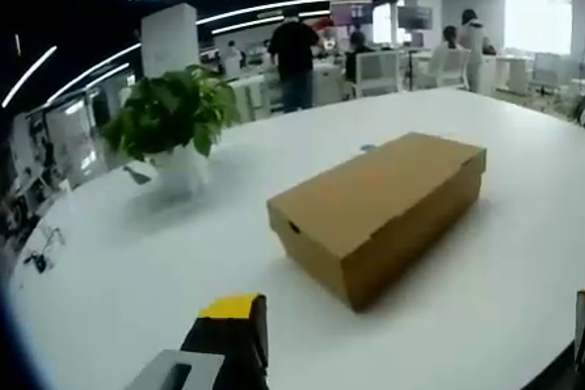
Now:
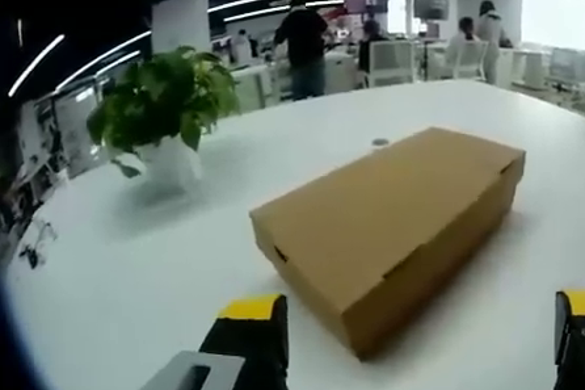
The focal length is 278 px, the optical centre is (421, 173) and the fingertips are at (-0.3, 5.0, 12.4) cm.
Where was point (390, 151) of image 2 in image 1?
[374, 153]
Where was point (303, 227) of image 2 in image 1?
[311, 208]
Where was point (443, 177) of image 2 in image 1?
[417, 170]
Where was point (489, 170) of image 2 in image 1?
[454, 163]
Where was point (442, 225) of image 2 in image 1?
[413, 202]
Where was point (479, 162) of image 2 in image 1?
[447, 158]
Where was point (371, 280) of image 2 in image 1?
[362, 237]
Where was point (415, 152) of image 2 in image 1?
[396, 153]
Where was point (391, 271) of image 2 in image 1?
[376, 231]
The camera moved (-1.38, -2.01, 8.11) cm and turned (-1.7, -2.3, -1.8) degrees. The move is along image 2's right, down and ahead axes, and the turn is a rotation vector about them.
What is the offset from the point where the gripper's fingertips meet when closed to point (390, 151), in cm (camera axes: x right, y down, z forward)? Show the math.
In image 1: (374, 153)
Lens distortion: small
With the camera's turn undone = (374, 153) rotated by (1.7, 2.3, 1.8) degrees = (386, 144)
Disparity in y = 144 - 151 = -7 px, too small to triangulate
Depth: about 35.0 cm
Right of the camera = (x - centre x) * depth / focal length = (390 - 421) * 35.0 / 278 = -3.9 cm
Down from the camera = (y - centre y) * depth / focal length = (151 - 173) * 35.0 / 278 = -2.8 cm
Offset = (right, down, depth) - fingertips = (-3.9, -2.8, 35.0) - (-0.3, 5.0, 12.4) = (-3.6, -7.8, 22.6) cm
Between the fingers? no
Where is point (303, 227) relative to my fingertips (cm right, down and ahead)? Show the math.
In image 1: (311, 208)
Lens distortion: too large to triangulate
Depth: about 21.9 cm
Right of the camera: about -10.1 cm
Down from the camera: about 4.6 cm
Offset = (right, down, depth) - fingertips = (-10.1, 4.6, 21.9) - (-0.3, 5.0, 12.4) = (-9.8, -0.4, 9.5) cm
Between the fingers? no
